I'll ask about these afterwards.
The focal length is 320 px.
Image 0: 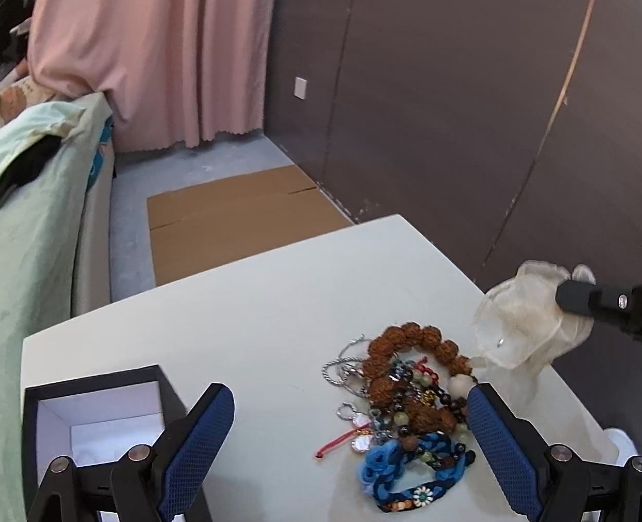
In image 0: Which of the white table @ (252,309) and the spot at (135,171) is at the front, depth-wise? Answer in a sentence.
Of the white table @ (252,309) and the spot at (135,171), the lower depth value goes to the white table @ (252,309).
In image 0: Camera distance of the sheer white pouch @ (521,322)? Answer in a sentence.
Looking through the camera, the sheer white pouch @ (521,322) is about 15 centimeters away.
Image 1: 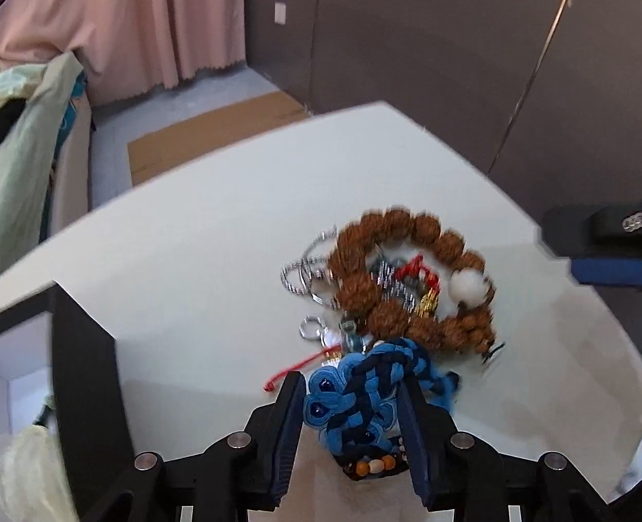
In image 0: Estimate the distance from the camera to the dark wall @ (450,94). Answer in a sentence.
The distance between the lens and the dark wall @ (450,94) is 62 centimeters.
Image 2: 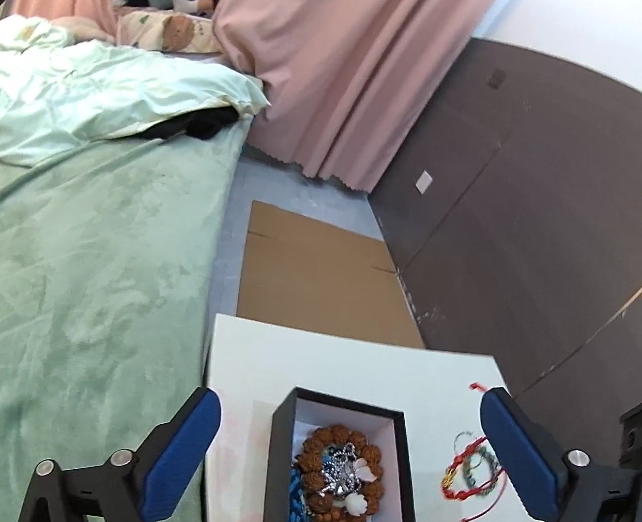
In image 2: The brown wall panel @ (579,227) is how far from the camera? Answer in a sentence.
The brown wall panel @ (579,227) is at a depth of 66 centimeters.
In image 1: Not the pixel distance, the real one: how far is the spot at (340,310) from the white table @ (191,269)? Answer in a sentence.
The spot at (340,310) and the white table @ (191,269) are 9 centimeters apart.
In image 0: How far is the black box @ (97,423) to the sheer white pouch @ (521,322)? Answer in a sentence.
Measured point to point, the black box @ (97,423) and the sheer white pouch @ (521,322) are 29 centimeters apart.
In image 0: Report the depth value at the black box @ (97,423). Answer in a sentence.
Looking through the camera, the black box @ (97,423) is about 16 centimeters away.
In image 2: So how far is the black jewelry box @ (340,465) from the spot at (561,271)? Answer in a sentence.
Going straight from the black jewelry box @ (340,465) to the spot at (561,271) covers 80 centimeters.
